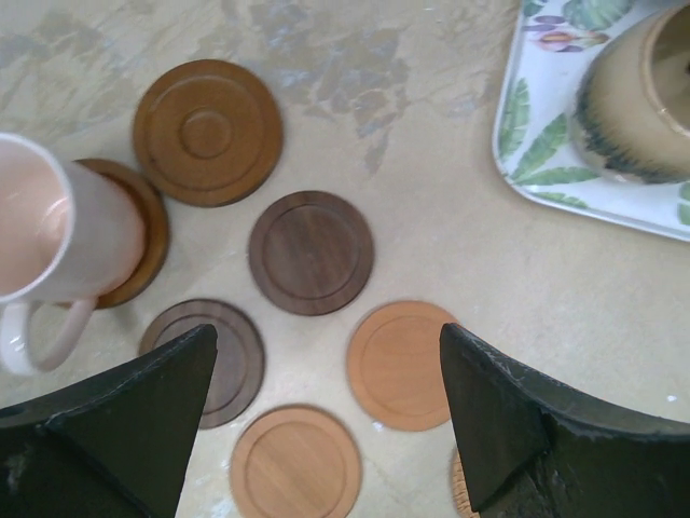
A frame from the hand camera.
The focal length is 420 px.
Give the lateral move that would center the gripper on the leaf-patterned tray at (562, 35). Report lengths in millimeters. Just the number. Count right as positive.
172
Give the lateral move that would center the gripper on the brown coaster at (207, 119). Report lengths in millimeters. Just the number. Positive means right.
-95
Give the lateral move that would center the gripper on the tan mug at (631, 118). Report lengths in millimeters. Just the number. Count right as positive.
163
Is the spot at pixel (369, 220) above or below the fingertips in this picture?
above
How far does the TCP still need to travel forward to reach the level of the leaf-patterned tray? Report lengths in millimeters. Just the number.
259
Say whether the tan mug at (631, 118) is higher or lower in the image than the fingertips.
higher
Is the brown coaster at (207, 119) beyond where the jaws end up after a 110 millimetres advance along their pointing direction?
yes
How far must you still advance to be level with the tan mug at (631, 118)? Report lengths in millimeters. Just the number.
129
